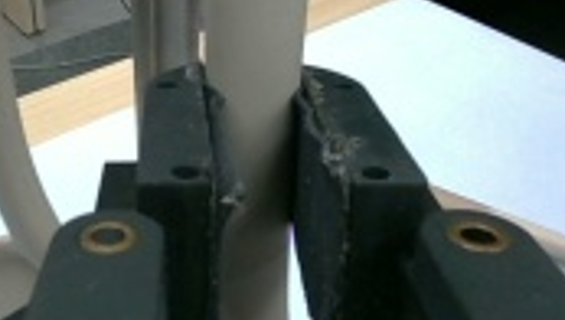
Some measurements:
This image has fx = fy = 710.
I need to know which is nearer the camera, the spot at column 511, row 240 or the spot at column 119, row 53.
The spot at column 511, row 240.
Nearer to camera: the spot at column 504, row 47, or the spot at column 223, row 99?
The spot at column 223, row 99.
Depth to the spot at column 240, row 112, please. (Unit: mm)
Approximately 97mm.
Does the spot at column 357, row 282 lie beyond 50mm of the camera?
Yes.
